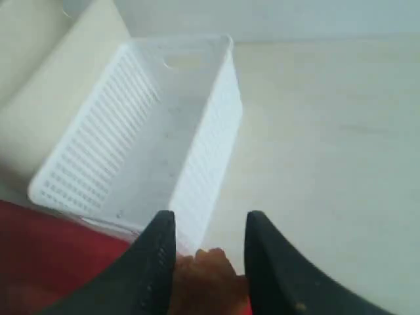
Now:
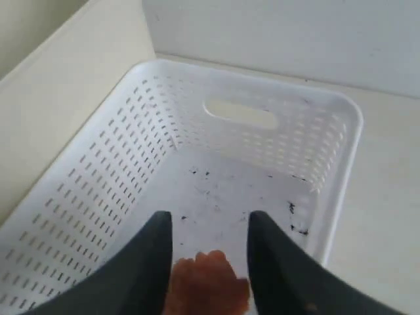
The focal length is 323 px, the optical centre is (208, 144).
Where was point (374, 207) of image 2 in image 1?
[272, 101]
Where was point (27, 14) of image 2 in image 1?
[54, 35]
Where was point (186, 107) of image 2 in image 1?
[155, 66]
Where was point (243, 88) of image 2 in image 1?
[179, 44]
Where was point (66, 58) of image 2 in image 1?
[83, 41]
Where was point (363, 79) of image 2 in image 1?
[267, 34]
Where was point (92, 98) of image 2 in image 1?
[99, 64]
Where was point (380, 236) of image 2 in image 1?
[274, 114]
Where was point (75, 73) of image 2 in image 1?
[88, 49]
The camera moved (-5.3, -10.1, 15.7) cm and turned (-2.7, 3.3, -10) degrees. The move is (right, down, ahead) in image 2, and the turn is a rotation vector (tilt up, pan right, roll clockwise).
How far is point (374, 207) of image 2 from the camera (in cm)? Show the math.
Match in image 1: (272, 101)
Lens distortion: small
With the camera's turn undone = (272, 101) rotated by (2.7, -3.3, 10) degrees = (261, 96)
Parallax in x = 261 - 374 = -113 px
Pixels from centre = 261 - 208 = 53 px
Depth = (focal length * move right - pixels from centre * move ahead) / parallax = (323 * (-5.3) - 53 * 15.7) / (-113) = (-1711.9 - 832.1) / (-113) = -2544 / (-113) = 22.5 cm
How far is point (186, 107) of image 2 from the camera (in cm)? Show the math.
Match in image 1: (155, 66)
Lens distortion: small
With the camera's turn undone = (155, 66) rotated by (2.7, -3.3, 10) degrees = (151, 39)
Parallax in y = 39 - 107 = -68 px
Pixels from centre = 39 - 144 = -105 px
Depth = (focal length * move down - pixels from centre * move ahead) / parallax = (323 * (-10.1) - (-105) * 15.7) / (-68) = (-3262.3 - (-1648.5)) / (-68) = -1613.8 / (-68) = 23.7 cm
